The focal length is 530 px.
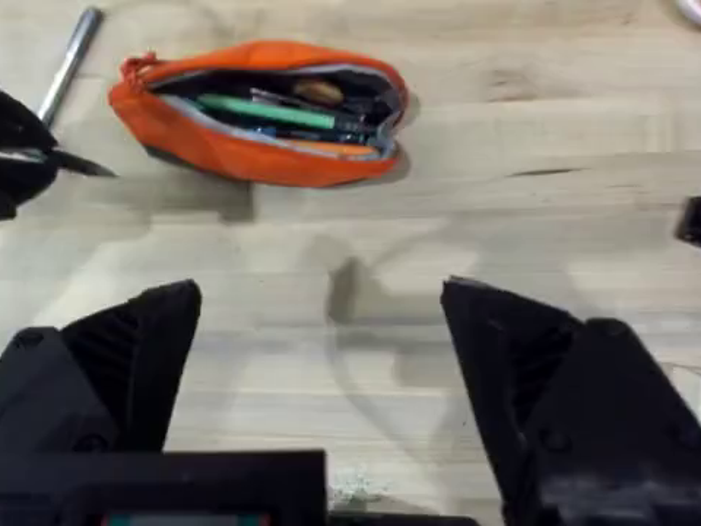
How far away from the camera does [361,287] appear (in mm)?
446

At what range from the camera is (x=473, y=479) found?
0.440 metres

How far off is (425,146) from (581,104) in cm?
12.4

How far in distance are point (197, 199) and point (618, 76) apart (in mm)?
354

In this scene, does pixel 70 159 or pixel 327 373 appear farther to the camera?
pixel 327 373

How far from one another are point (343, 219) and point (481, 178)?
11.5cm

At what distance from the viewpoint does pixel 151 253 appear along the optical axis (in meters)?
0.461

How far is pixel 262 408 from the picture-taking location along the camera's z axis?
45.4cm

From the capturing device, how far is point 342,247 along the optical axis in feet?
1.468

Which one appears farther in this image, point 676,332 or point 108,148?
point 108,148

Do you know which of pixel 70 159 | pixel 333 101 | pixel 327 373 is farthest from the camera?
pixel 327 373

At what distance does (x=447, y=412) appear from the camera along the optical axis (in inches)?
17.39

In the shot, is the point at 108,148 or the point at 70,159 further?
the point at 108,148

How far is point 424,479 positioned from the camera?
0.443 m

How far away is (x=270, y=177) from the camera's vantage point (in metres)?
0.419

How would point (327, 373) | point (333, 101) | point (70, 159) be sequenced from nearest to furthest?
1. point (70, 159)
2. point (333, 101)
3. point (327, 373)

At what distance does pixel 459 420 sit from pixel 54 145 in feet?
1.206

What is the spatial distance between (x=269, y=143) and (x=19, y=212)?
25.9 cm

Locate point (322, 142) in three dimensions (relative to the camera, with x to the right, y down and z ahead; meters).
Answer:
(-0.023, -0.094, 0.415)

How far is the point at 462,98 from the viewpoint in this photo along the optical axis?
1.434 ft

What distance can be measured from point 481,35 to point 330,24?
123 millimetres

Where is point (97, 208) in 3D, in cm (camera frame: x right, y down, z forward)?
(-22.7, -4.9, 46.5)

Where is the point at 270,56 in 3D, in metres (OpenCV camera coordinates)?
(-0.054, -0.139, 0.354)
